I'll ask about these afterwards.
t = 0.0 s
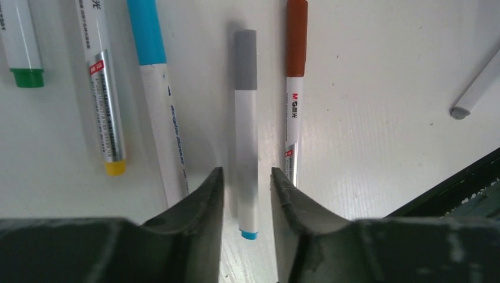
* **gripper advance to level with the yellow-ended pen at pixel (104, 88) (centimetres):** 1
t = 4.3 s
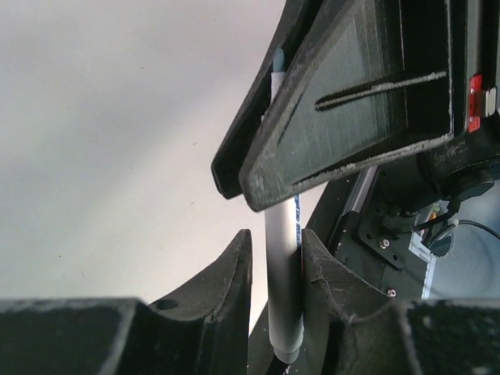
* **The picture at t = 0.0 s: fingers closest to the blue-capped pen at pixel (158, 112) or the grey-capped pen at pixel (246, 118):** grey-capped pen
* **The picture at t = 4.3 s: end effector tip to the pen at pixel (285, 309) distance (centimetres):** 3
